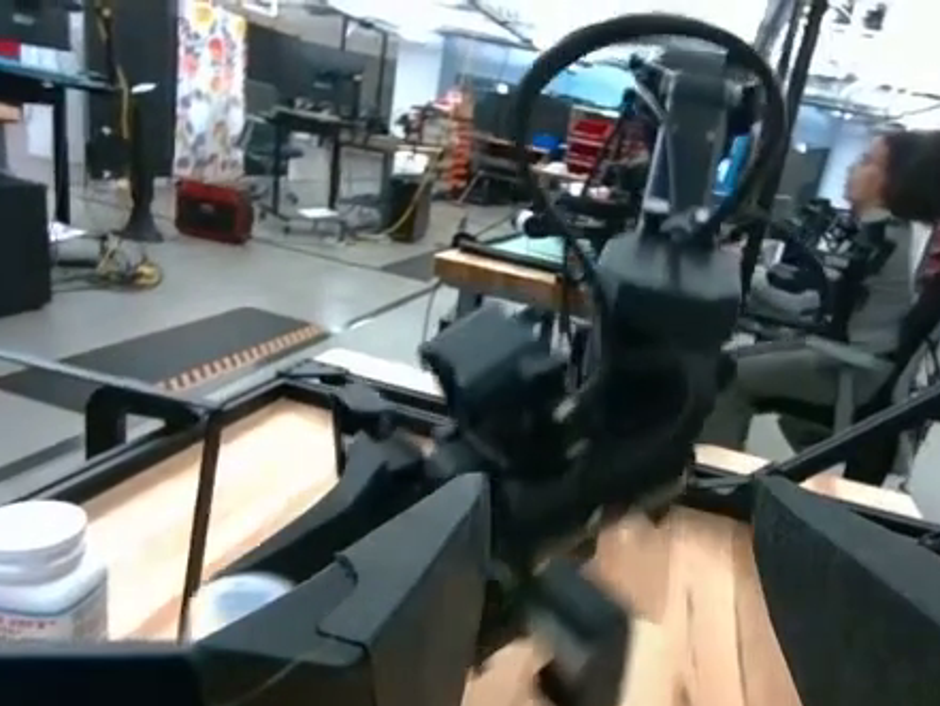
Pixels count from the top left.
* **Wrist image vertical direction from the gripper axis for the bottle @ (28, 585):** down
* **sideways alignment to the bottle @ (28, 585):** left 235 mm
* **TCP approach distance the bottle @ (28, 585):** 141 mm
